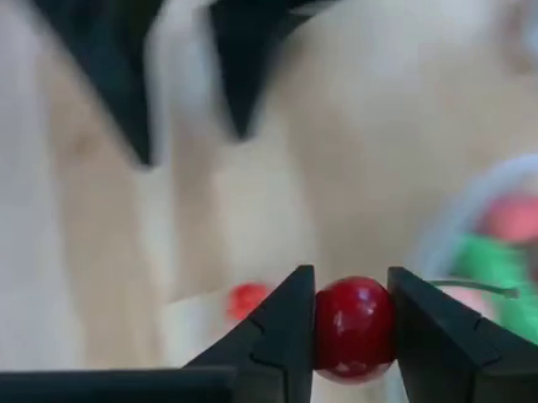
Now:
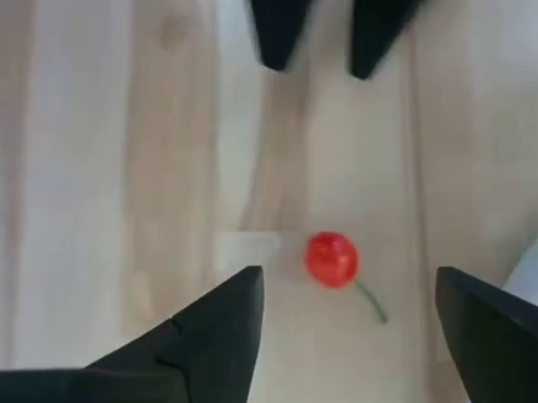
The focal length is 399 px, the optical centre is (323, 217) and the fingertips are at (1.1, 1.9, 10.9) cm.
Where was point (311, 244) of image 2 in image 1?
[235, 296]
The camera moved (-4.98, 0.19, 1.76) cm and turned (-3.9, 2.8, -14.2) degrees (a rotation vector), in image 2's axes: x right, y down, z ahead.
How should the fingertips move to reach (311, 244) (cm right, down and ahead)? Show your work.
Match in image 1: (235, 296)
Lens distortion: small
With the camera's turn undone = (235, 296) rotated by (3.9, -2.8, 14.2) degrees = (202, 243)
Disparity in x = 202 − 311 = -109 px
Pixels from centre = 202 − 323 = -121 px
Depth = (focal length × move right − pixels from centre × move ahead) / disparity = (399 × (-4.98) − (-121) × 1.76) / (-109) = (-1987.02 − (-212.96)) / (-109) = -1774.06 / (-109) = 16.3 cm
Right of the camera = (x − centre x) × depth / focal length = (311 − 323) × 16.3 / 399 = -0.5 cm
Down from the camera = (y − centre y) × depth / focal length = (244 − 217) × 16.3 / 399 = 1.1 cm
Offset = (right, down, depth) − fingertips = (-0.5, 1.1, 16.3) − (1.1, 1.9, 10.9) = (-1.6, -0.8, 5.4) cm
Would closing now pinch that exact spot? no
